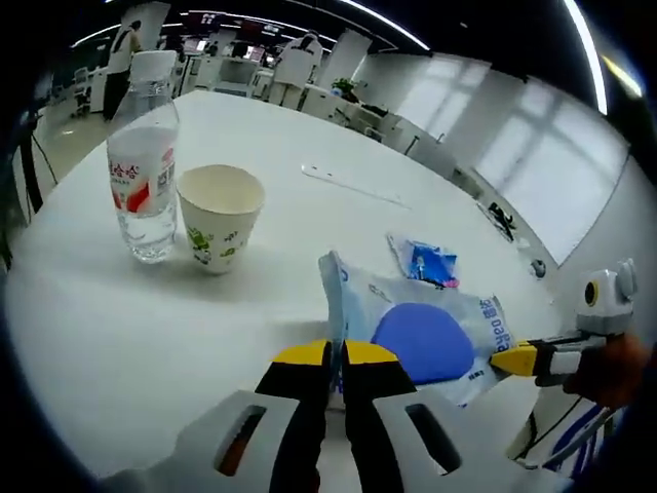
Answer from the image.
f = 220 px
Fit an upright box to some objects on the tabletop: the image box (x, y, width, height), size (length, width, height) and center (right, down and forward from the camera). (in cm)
- white paper cup: [177, 165, 88, 108], [7.1, 6.1, 8.1], [-9.9, -1.9, 17.3] cm

